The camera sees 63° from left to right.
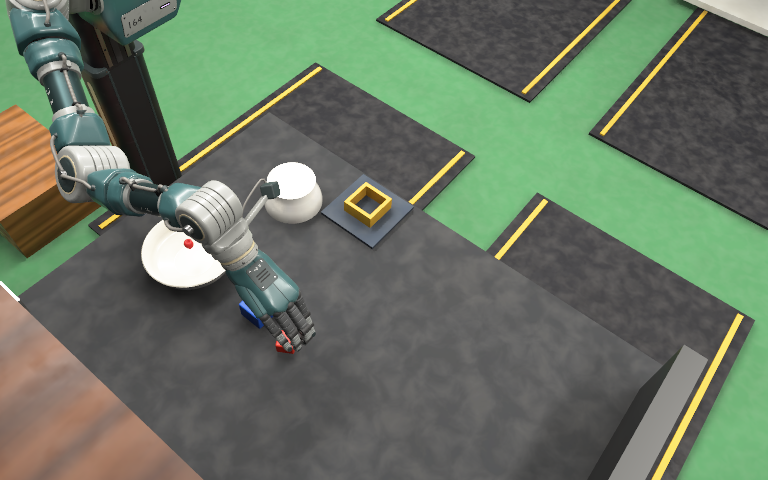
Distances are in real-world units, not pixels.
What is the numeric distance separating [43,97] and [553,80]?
2.30m

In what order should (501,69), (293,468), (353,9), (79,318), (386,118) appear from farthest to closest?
(353,9) → (501,69) → (386,118) → (79,318) → (293,468)

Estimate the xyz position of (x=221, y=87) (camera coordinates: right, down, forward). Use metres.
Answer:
(-0.731, -0.686, 2.800)

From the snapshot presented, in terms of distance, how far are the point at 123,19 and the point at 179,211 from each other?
0.58 metres

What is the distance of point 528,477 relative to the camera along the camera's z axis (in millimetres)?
1025

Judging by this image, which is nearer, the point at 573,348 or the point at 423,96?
the point at 573,348

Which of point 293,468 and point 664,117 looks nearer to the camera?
point 293,468

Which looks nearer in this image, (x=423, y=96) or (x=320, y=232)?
(x=320, y=232)

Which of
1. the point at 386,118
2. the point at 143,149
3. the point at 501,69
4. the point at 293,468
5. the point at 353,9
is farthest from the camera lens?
the point at 353,9

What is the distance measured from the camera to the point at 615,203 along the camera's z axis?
8.272ft

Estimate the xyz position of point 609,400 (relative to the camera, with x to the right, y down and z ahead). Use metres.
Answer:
(0.402, 0.286, 1.110)

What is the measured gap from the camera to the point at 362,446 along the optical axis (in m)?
1.04

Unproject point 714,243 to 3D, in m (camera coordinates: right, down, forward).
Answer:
(1.289, 0.014, 2.429)

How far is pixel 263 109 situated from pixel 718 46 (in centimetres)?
228.4

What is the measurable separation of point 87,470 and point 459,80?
2.75 metres

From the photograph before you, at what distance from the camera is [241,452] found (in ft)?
3.36

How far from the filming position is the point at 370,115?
2.72m

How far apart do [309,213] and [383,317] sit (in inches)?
10.98

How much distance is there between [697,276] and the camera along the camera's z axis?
2.33m

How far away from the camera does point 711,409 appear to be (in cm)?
203.1

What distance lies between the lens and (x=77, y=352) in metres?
1.11

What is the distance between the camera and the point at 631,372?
3.753 ft

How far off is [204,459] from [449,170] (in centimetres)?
176.0
